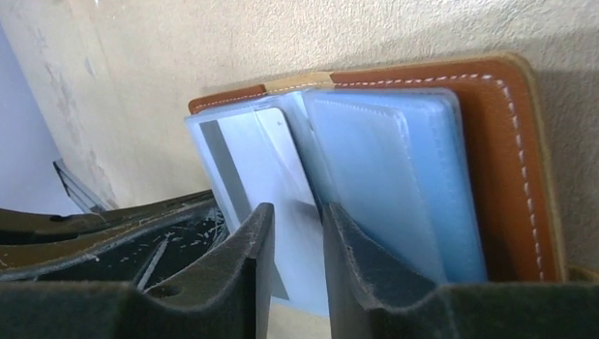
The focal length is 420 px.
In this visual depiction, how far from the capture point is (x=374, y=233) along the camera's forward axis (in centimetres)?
12.4

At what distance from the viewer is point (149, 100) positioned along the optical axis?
0.819ft

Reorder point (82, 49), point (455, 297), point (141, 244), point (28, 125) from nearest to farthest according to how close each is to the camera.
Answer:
point (455, 297), point (141, 244), point (82, 49), point (28, 125)

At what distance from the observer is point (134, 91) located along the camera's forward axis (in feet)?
0.86

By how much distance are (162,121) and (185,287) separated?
19.2 centimetres

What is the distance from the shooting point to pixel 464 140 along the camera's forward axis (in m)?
0.09

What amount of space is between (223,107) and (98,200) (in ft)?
1.47

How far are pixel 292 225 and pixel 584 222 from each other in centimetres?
9.5

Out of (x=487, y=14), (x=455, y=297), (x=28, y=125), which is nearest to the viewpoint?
(x=455, y=297)

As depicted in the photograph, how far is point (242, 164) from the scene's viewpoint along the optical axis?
0.16m

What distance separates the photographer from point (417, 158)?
94 millimetres

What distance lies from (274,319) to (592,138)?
0.676 feet

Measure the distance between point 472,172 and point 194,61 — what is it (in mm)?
138

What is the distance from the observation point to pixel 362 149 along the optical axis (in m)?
0.11

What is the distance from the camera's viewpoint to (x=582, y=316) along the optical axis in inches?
1.26

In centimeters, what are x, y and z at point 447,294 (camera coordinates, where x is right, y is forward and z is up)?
(1.2, 3.4, -1.0)

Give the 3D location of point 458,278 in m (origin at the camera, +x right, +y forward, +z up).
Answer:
(0.038, 0.101, -0.026)

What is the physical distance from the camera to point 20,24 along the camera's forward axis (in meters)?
0.44

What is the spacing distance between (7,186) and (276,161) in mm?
654

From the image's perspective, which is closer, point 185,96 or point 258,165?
point 258,165

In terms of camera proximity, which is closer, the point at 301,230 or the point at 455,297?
the point at 455,297

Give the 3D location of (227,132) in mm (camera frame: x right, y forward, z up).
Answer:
(-27, 161, 14)

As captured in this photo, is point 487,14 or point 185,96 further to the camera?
point 185,96
